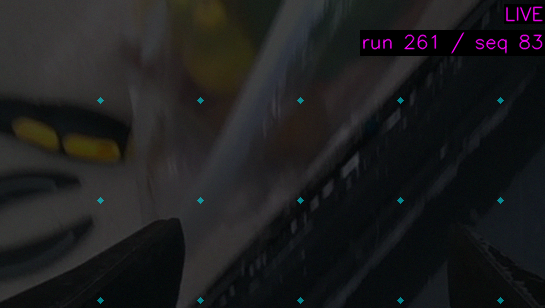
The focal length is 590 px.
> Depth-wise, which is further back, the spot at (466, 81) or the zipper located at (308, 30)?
the spot at (466, 81)
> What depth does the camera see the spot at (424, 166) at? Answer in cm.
42.7 cm
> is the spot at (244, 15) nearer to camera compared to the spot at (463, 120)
yes
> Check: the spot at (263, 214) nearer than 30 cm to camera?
no
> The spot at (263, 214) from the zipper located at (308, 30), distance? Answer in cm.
21.6 cm
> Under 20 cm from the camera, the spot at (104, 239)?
no
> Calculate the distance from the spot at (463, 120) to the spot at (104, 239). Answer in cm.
26.5 cm
